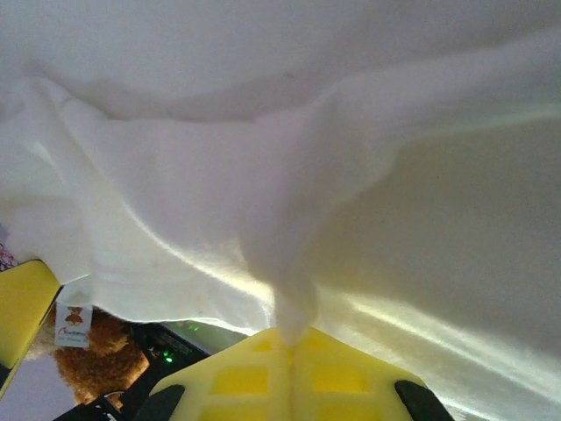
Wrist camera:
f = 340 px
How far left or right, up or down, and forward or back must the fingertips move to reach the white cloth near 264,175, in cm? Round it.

left 1 centimetre, up 4 centimetres and forward 2 centimetres

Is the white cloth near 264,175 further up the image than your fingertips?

yes

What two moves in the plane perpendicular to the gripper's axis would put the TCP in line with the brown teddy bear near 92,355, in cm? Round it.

left 20 centimetres and down 21 centimetres

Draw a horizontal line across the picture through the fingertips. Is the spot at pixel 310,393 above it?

no

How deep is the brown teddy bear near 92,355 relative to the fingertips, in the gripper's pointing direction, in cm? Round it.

19 centimetres

